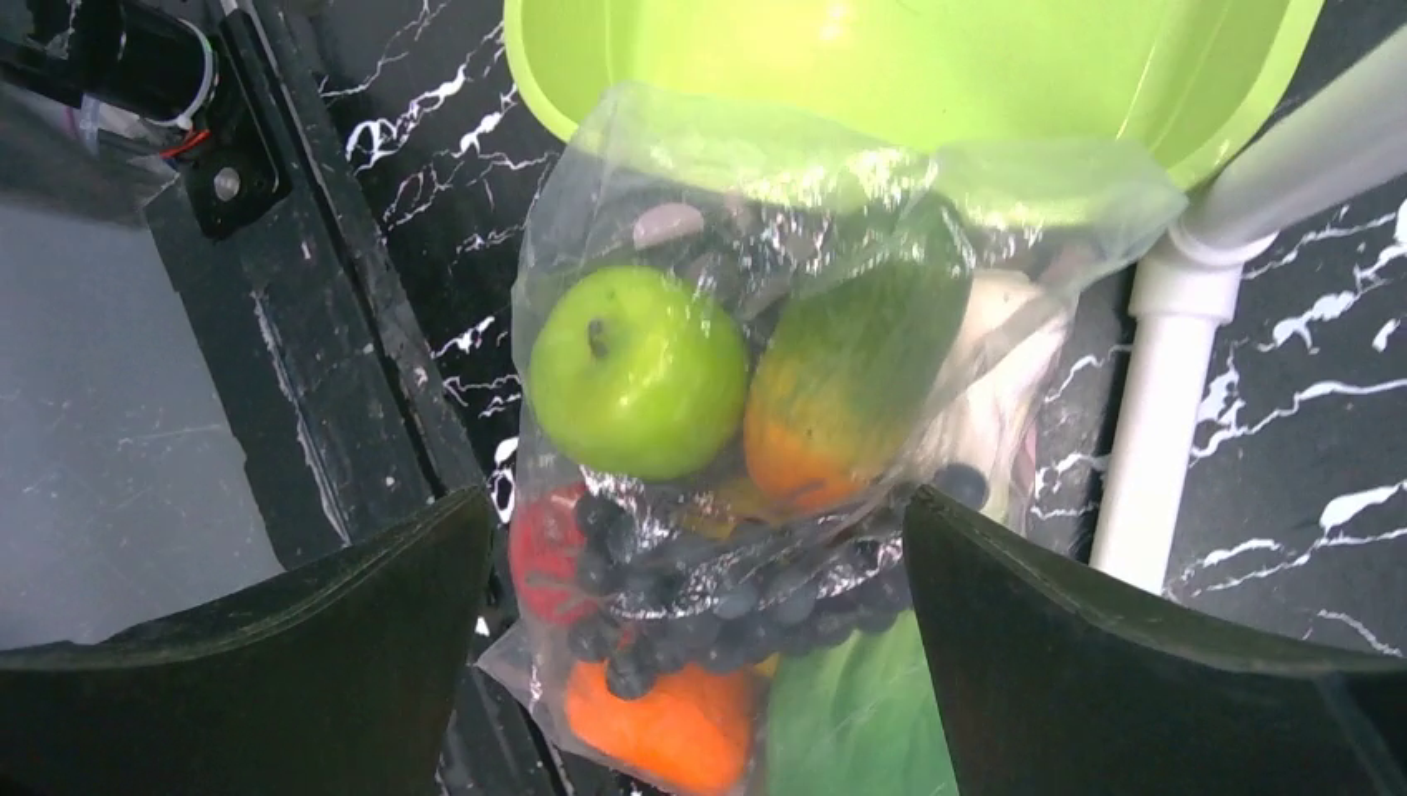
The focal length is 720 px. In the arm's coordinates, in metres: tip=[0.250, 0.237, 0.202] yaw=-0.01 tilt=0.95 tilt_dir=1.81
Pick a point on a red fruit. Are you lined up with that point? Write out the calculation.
Red fruit: pixel (545, 534)
Where the gripper would land if lowered vertically: (780, 473)
Error right in the image ≈ -0.092 m
Error up in the image ≈ -0.025 m
Image right, in the arm's axes = (cos(yaw), sin(yaw)) = (cos(-0.01), sin(-0.01)) = (1.000, -0.010)
Image up, in the arm's axes = (-sin(yaw), cos(yaw)) = (0.010, 1.000)
Move = error right * image right + error up * image up = -0.092 * (1.000, -0.010) + (-0.025) * (0.010, 1.000) = (-0.092, -0.024) m
Target = tip + move = (0.250, 0.237) + (-0.092, -0.024) = (0.158, 0.213) m
Distance to move = sqrt((-0.092)^2 + (-0.024)^2) = 0.095 m
Lined up (within 0.02 m)? 0.095 >= 0.02, so no
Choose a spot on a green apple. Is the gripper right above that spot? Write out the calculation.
Green apple: pixel (637, 360)
Where the gripper would land if lowered vertically: (780, 473)
Error right in the image ≈ -0.043 m
Error up in the image ≈ 0.037 m
Image right, in the arm's axes = (cos(yaw), sin(yaw)) = (cos(-0.01), sin(-0.01)) = (1.000, -0.010)
Image up, in the arm's axes = (-sin(yaw), cos(yaw)) = (0.010, 1.000)
Move = error right * image right + error up * image up = -0.043 * (1.000, -0.010) + 0.037 * (0.010, 1.000) = (-0.043, 0.037) m
Target = tip + move = (0.250, 0.237) + (-0.043, 0.037) = (0.207, 0.274) m
Distance to move = sqrt((-0.043)^2 + 0.037^2) = 0.057 m
Lined up (within 0.02 m)? 0.057 >= 0.02, so no
